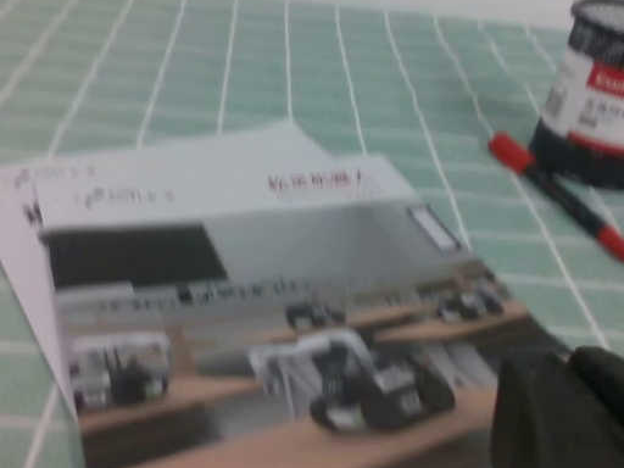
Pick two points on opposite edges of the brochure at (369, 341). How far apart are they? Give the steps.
Real size ≈ 21.8 cm
Edges: (68, 362), (543, 330)
Size in the image = √((543 − 68)² + (362 − 330)²) = 476 px
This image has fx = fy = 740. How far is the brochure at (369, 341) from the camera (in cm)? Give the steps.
Distance = focal length × real size ÷ size in the image = 740 × 21.8 ÷ 476 = 33.9 cm
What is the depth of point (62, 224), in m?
0.385
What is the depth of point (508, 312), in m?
0.361
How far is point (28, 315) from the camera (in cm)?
32.7
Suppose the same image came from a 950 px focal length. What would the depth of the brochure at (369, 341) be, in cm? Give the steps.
Distance = focal length × real size ÷ size in the image = 950 × 21.8 ÷ 476 = 43.5 cm
